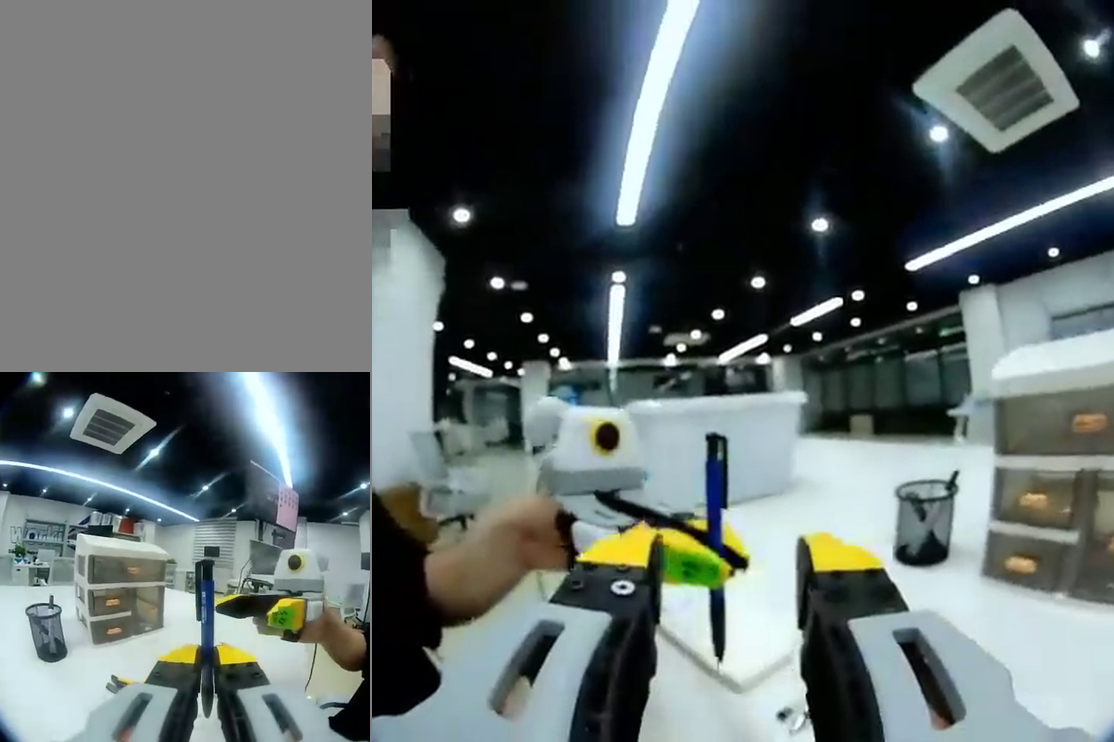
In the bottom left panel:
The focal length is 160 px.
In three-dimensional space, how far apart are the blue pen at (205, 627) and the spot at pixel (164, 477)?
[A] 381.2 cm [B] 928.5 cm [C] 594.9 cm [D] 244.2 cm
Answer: A
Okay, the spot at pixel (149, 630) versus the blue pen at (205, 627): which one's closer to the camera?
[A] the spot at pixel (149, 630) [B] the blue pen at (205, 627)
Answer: B
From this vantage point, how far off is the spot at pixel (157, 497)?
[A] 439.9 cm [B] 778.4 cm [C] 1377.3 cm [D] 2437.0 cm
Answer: A
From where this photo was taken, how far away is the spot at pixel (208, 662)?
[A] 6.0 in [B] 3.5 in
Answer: B
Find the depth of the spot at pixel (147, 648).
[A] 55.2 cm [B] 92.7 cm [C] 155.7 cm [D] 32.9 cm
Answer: D
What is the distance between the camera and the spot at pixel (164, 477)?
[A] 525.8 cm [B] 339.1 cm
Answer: B
